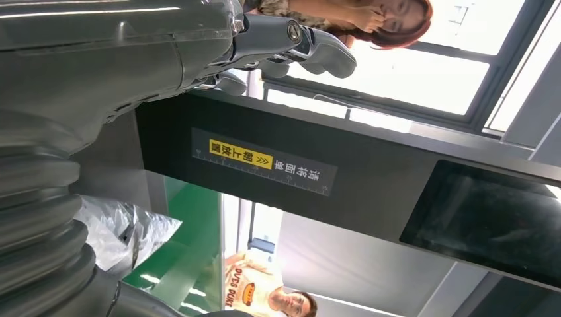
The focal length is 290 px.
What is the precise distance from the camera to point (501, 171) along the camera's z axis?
0.199 metres

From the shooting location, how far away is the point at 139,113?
0.273m
